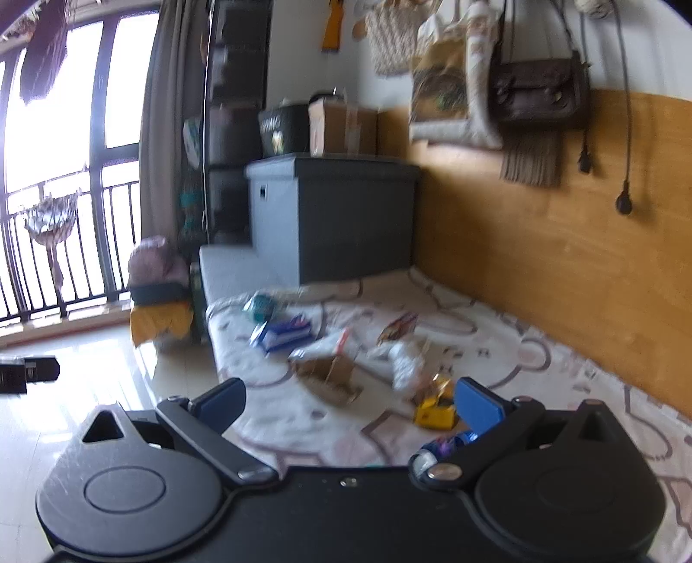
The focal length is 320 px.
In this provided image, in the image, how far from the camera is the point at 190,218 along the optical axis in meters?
1.63

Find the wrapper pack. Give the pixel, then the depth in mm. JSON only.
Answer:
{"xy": [288, 331], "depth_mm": 578}

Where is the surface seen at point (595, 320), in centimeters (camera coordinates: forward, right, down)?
(49.0, 46.3, 3.6)

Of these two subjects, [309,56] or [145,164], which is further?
[145,164]

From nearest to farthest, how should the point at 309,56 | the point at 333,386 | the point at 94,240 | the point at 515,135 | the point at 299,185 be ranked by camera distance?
the point at 333,386 < the point at 515,135 < the point at 299,185 < the point at 309,56 < the point at 94,240

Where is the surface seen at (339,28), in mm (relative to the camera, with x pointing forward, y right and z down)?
(1096, -66, -1269)

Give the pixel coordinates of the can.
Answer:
(446, 446)

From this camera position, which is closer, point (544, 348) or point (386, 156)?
point (544, 348)

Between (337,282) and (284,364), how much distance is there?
1.184 feet

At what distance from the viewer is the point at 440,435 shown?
0.40 m

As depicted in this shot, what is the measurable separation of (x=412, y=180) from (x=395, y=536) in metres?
0.91

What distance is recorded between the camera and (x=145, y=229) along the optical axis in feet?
5.30

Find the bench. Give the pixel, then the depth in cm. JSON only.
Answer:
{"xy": [498, 347], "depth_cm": 59.7}

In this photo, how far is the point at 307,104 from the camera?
3.109 feet

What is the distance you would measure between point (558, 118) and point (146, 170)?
198.6 cm

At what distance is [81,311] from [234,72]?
1.82 meters

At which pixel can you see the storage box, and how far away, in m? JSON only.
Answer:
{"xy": [333, 217], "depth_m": 0.785}

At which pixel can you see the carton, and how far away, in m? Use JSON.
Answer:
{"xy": [435, 414], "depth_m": 0.401}

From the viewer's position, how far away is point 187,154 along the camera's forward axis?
1548 millimetres

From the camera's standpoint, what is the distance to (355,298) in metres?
0.82

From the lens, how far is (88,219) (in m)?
1.51

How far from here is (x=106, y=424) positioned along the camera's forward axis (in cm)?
6.7
